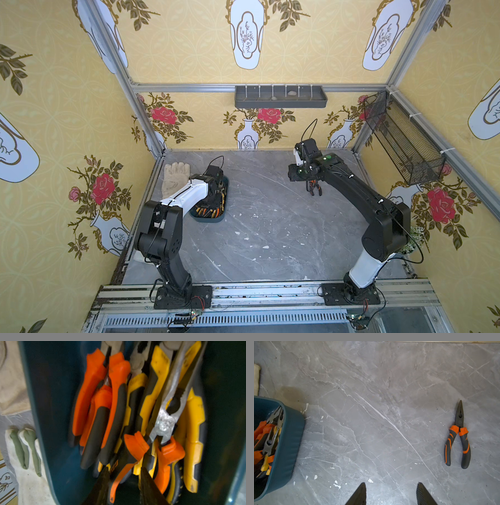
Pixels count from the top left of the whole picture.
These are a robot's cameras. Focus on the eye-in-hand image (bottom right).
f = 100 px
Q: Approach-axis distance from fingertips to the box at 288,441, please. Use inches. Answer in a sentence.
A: In the gripper's forward direction, the gap from the tips to the box at 288,441 measures 6.5 inches.
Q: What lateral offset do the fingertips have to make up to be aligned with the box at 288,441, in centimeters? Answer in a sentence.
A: The left-right offset of the box at 288,441 with respect to the end effector is 27.3 centimeters left.
